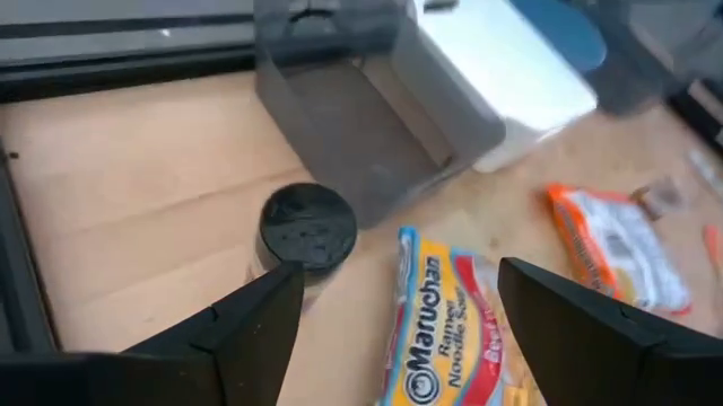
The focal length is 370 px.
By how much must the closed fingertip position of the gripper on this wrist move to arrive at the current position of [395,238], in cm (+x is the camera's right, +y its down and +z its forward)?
(1.6, 0.7, 19.4)

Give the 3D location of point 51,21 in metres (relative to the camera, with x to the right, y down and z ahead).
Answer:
(-0.254, -0.150, 0.294)

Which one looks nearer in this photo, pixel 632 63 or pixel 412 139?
pixel 412 139

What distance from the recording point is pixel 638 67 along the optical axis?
0.479m

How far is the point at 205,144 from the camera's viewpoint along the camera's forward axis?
0.942 feet

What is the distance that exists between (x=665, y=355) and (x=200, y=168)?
0.283m

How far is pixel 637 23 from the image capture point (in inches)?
19.77

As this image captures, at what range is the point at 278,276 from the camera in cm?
9.2

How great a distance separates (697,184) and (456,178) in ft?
1.377

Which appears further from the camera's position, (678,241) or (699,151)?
(699,151)

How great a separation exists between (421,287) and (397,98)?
0.203m

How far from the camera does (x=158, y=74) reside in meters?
0.297

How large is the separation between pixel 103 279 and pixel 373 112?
0.865 feet

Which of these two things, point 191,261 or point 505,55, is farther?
point 505,55

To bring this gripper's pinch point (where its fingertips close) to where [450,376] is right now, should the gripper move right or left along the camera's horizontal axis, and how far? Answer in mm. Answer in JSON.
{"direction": "right", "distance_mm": 44}

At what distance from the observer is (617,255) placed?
0.334 meters

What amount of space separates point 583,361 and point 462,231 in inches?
10.45

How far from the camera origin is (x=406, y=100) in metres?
0.367

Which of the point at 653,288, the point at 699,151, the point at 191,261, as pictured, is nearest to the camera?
the point at 191,261

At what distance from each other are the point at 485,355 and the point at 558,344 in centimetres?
18.0

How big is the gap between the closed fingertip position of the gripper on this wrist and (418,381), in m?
0.150

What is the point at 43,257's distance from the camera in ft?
0.697

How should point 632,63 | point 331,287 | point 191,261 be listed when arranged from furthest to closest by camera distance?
point 632,63 → point 331,287 → point 191,261

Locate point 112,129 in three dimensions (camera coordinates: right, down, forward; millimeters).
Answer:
(-186, -57, 267)

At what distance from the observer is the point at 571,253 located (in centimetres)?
35.7

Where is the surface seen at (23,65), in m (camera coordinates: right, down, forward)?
(-0.236, -0.097, 0.250)

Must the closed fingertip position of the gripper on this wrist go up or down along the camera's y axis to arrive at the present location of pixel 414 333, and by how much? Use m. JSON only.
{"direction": "down", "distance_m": 0.063}
